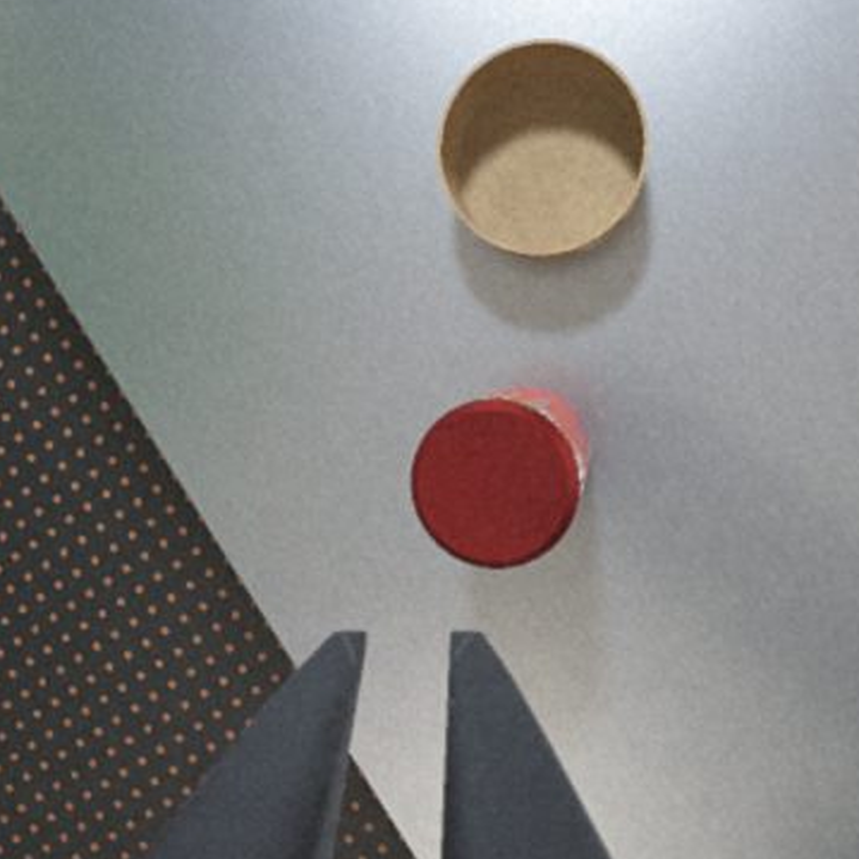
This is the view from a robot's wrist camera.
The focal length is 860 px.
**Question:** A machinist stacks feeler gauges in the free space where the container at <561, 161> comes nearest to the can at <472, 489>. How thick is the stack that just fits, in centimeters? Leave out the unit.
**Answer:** 6.3

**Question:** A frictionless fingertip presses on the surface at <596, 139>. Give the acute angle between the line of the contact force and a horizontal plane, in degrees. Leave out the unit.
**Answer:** 90

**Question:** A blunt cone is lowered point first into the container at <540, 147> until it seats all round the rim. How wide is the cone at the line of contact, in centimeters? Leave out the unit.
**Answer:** 9.4

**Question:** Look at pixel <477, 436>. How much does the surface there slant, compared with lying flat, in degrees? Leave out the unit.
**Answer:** 0

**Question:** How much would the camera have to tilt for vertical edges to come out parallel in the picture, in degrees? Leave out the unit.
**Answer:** 76

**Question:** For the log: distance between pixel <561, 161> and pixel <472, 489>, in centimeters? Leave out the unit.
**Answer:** 19.2

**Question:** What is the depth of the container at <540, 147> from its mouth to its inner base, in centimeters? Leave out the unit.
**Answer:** 3.7

